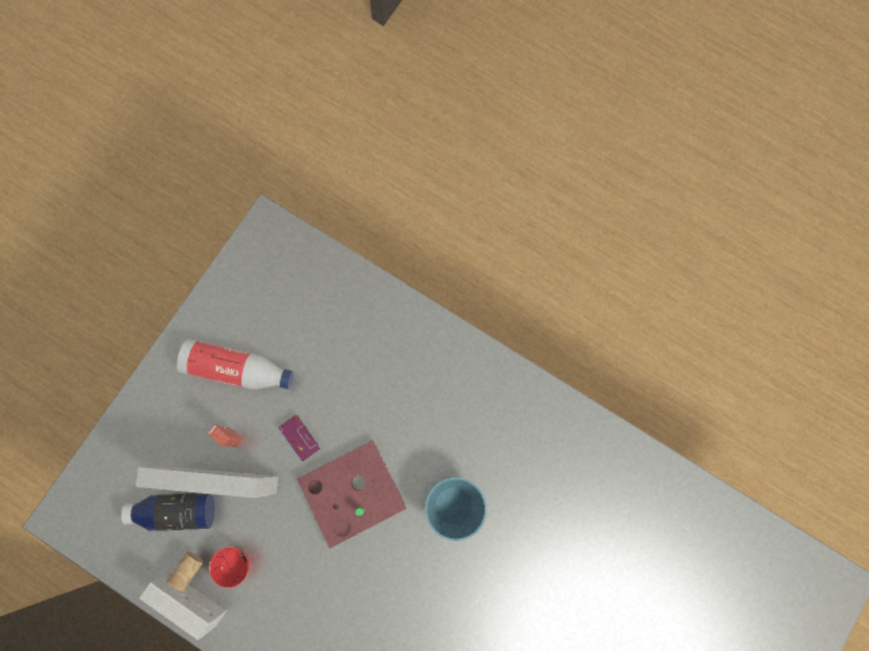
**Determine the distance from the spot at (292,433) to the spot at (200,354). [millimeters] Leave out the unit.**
184

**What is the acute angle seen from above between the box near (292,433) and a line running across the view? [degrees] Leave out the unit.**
53

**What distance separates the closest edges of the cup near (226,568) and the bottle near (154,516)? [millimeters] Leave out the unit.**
37

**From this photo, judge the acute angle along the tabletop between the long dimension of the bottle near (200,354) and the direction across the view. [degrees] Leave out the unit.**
13

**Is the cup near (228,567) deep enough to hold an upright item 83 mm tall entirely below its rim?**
No.

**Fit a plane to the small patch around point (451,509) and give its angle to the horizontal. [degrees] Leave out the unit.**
0

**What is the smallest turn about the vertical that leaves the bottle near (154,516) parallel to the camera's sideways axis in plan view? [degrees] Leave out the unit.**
2

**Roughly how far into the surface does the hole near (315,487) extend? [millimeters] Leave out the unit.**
20

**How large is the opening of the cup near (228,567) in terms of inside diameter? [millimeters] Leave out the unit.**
55

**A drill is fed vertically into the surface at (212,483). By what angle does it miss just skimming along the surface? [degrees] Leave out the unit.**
90

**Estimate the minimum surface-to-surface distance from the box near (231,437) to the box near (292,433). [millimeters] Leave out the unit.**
58

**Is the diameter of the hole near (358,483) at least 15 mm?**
Yes.

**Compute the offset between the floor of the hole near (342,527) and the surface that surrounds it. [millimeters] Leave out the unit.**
7

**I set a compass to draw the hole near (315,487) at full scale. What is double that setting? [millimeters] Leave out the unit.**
22

